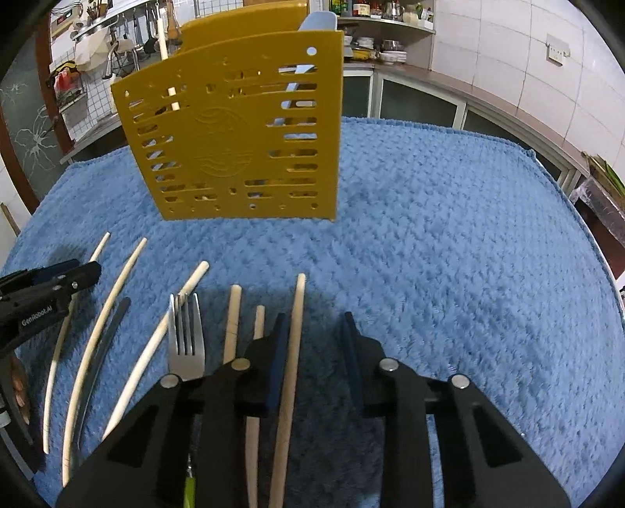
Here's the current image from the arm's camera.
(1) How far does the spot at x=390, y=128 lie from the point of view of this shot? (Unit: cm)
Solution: About 29.5cm.
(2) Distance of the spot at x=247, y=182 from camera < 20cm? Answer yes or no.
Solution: yes
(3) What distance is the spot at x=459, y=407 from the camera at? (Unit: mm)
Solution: That's 50mm.
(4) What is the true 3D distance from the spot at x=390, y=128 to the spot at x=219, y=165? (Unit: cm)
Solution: 26.0cm
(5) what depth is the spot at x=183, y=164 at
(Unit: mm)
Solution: Depth: 141mm.
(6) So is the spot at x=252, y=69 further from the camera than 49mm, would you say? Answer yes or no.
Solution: yes
